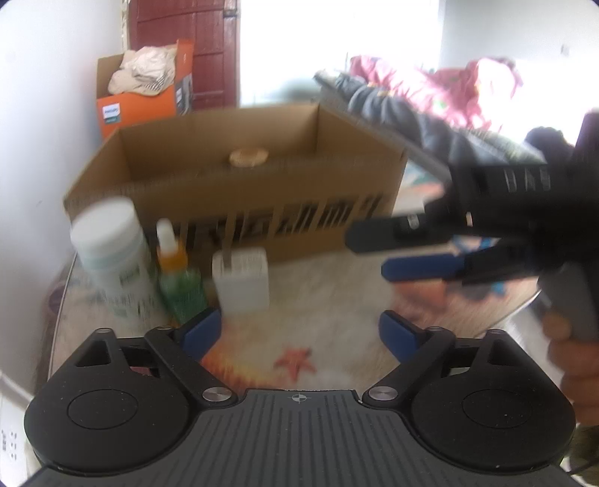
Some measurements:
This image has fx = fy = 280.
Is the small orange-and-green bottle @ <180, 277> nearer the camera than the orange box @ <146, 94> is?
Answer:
yes
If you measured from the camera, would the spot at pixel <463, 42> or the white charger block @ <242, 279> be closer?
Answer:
white charger block @ <242, 279>
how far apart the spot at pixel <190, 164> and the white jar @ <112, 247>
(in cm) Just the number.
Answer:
26.6
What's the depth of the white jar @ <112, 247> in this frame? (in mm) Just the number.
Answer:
144
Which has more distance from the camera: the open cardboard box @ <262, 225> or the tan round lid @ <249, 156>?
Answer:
tan round lid
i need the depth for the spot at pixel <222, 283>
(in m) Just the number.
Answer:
0.203
